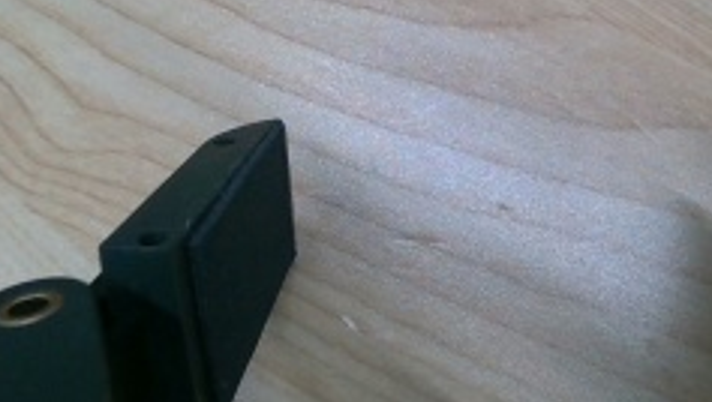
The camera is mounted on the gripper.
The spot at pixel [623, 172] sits 4.2 in from the camera.
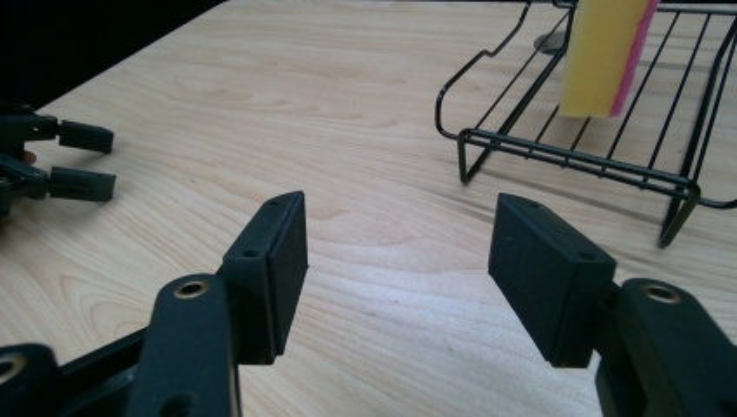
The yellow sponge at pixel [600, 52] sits 7.2 in from the camera.
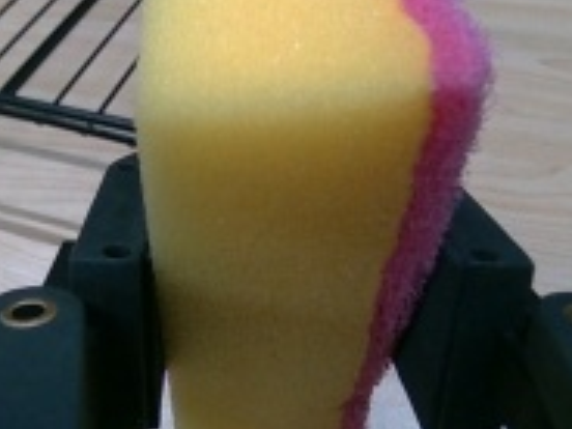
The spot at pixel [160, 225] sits 2.7 in from the camera.
